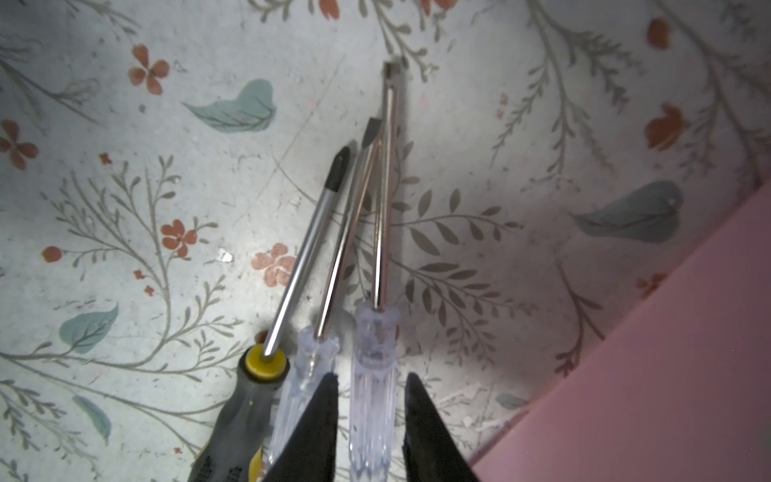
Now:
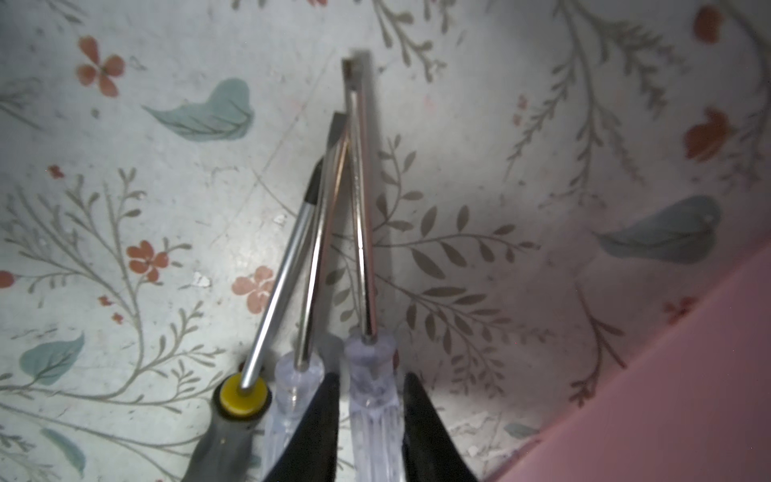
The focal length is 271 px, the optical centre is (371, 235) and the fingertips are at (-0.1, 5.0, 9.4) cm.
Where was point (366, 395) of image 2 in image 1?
[372, 358]
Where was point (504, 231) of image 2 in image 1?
[492, 212]
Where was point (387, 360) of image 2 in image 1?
[392, 327]
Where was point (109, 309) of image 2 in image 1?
[142, 282]
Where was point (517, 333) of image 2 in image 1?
[505, 307]
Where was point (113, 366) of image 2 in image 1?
[142, 336]
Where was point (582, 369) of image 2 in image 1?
[565, 341]
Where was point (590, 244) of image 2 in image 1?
[568, 224]
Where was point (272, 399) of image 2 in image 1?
[290, 367]
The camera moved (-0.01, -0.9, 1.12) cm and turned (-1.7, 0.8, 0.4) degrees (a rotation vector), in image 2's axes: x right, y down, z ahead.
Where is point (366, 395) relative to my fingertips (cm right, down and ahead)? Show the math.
In image 1: (372, 358)
Lens distortion: small
With the camera's turn undone = (372, 358) rotated by (1.7, -0.8, -0.4) degrees = (369, 348)
Shift in y = 348 − 395 = -47 px
Pixels from centre = 348 − 235 = 113 px
Depth = (focal length × move down − pixels from centre × move ahead) / shift = (271 × (-0.9) − 113 × 1.12) / (-47) = (-243.9 − 126.56) / (-47) = -370.46 / (-47) = 7.9 cm
Right of the camera ≈ -0.1 cm
Down from the camera ≈ 4.4 cm
From the fingertips = (right, down, depth) − fingertips = (-0.1, 4.4, 7.9) − (-0.1, 5.0, 9.4) = (0.0, -0.6, -1.5) cm
Between the fingers? maybe
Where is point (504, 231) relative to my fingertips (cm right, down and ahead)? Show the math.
In image 1: (492, 212)
Lens distortion: small
With the camera's turn undone = (492, 212) rotated by (1.7, -0.8, -0.4) degrees = (488, 203)
Shift in y = 203 − 231 = -28 px
Pixels from centre = 203 − 235 = -32 px
Depth = (focal length × move down − pixels from centre × move ahead) / shift = (271 × (-0.9) − (-32) × 1.12) / (-28) = (-243.9 − (-35.84)) / (-28) = -208.06 / (-28) = 7.4 cm
Right of the camera = (x − centre x) × depth / focal length = (504 − 371) × 7.4 / 271 = 3.6 cm
Down from the camera = (y − centre y) × depth / focal length = (231 − 235) × 7.4 / 271 = -0.1 cm
From the fingertips = (right, down, depth) − fingertips = (3.6, -0.1, 7.4) − (-0.1, 5.0, 9.4) = (3.7, -5.1, -2.0) cm
Between the fingers? no
